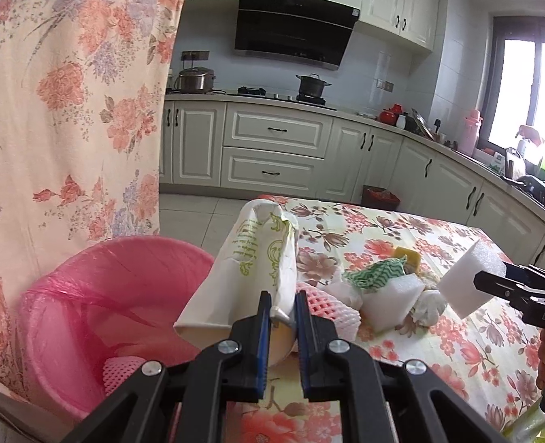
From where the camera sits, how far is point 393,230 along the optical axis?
1.821 ft

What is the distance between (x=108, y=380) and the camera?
244 mm

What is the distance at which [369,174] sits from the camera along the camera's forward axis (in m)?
1.832

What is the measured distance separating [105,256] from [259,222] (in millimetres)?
241

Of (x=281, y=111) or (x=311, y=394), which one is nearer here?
(x=311, y=394)

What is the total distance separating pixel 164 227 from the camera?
1508mm

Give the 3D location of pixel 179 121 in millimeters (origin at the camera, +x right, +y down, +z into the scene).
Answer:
(-670, -721, 1607)

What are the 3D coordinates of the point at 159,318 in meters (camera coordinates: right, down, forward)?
(-0.182, 0.150, 0.347)

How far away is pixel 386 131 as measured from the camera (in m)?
1.658

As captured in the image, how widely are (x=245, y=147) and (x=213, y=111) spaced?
350 mm

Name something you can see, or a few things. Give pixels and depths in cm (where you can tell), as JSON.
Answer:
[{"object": "green-white rag", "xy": [373, 273], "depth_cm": 30.9}, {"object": "pink bin", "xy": [94, 295], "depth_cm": 26.4}, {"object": "flowered curtain", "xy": [62, 113]}]

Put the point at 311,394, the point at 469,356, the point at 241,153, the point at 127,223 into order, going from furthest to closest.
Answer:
1. the point at 241,153
2. the point at 127,223
3. the point at 469,356
4. the point at 311,394

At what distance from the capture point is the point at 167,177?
1.820 metres

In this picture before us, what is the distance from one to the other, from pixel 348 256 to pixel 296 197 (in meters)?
1.499

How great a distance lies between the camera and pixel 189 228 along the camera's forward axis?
1525 mm

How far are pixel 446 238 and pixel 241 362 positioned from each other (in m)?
0.704

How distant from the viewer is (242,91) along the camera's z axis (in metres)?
1.689

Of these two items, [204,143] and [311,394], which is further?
[204,143]
